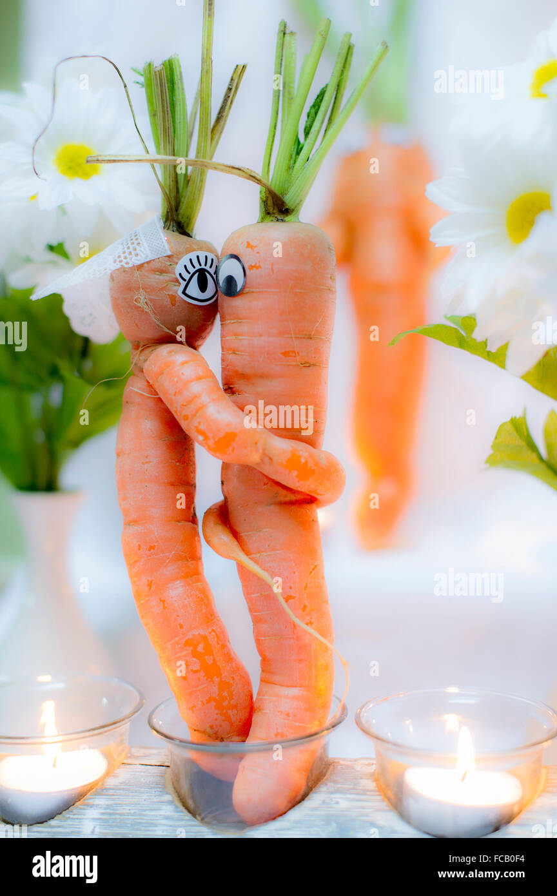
Now find how far the glass votive holder at (242, 771) is from the tea light candle at (459, 797). [cm] Reply in plain English. Answer: It's about 6.9 centimeters.
Can you tell if the tea light candle at (459, 797) is closer to the camera than the spot at (556, 6)? Yes or no? Answer: yes
Give me the range from the camera to the spot at (363, 180). [cm] Reply in plain English. Answer: Its depth is about 41.4 centimeters.
What depth would a depth sensor at the camera report for the green carrot top at (317, 121) in cm? Reply in plain English. Answer: It's about 34.1 centimeters away.
